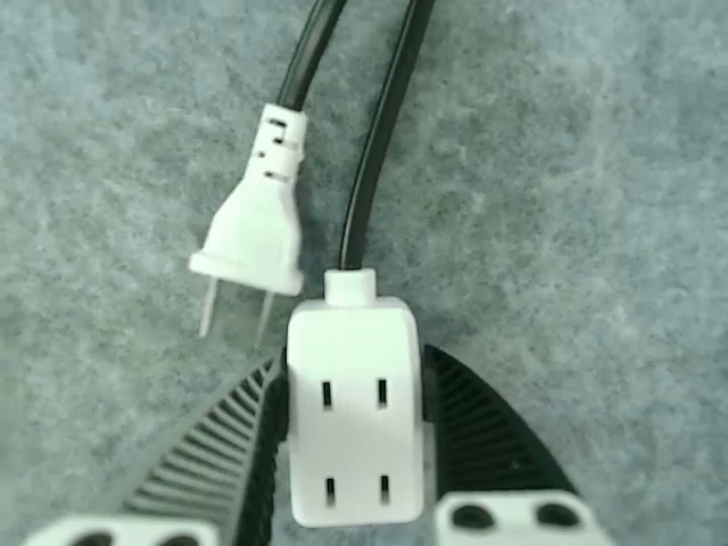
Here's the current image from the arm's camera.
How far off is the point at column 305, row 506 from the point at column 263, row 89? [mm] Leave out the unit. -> 95
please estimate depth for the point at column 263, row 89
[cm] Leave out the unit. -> 12.4
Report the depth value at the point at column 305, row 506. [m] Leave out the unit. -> 0.112
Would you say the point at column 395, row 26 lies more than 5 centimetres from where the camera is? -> yes
